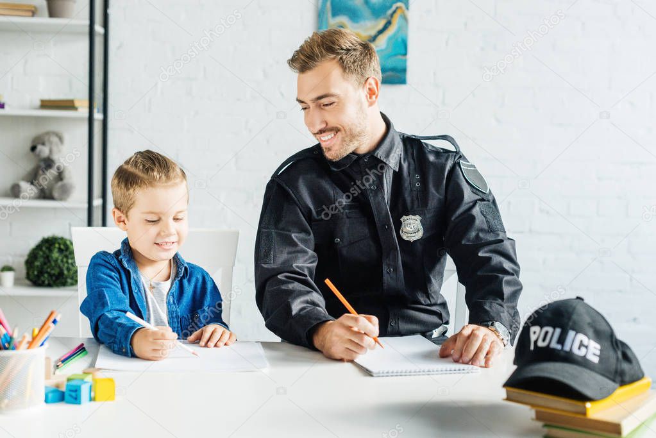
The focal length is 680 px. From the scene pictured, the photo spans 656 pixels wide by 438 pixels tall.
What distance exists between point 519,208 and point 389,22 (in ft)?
2.97

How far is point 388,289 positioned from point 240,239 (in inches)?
51.7

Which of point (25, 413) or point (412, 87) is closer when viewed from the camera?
point (25, 413)

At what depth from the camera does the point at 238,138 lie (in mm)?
2680

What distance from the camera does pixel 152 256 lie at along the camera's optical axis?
1.34 m

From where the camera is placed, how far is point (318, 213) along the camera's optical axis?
1.51m

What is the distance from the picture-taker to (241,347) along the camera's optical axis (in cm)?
123

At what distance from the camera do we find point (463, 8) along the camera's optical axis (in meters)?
2.66

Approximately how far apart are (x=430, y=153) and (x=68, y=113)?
5.12 feet

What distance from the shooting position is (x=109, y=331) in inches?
45.9

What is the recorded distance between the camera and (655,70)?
2703 millimetres

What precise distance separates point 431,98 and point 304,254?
4.66 ft

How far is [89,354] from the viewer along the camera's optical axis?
45.8 inches

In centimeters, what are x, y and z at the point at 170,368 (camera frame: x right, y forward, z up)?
(-25, 107, -24)

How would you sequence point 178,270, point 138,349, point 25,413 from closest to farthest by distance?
point 25,413
point 138,349
point 178,270

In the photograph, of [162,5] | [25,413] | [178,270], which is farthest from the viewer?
[162,5]

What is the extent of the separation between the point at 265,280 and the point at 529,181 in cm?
165

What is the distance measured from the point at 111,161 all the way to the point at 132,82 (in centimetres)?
32

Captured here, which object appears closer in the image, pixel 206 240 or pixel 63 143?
pixel 206 240

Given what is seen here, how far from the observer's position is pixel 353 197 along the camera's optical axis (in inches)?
59.6

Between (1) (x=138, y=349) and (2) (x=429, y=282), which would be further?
(2) (x=429, y=282)

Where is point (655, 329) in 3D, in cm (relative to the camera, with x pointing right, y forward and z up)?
(134, 278, -45)

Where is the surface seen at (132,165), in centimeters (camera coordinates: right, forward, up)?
(-40, 139, 11)
